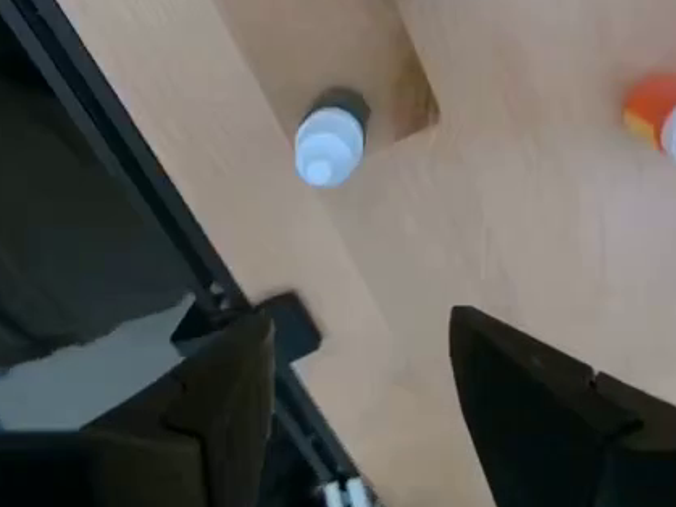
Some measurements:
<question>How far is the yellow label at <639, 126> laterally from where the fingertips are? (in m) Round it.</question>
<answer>It comes to 0.08 m right.</answer>
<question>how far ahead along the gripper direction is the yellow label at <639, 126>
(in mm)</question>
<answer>Estimated 48 mm.</answer>
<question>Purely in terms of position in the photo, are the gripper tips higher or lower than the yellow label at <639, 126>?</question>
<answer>In the photo, the gripper tips appear lower than the yellow label at <639, 126>.</answer>
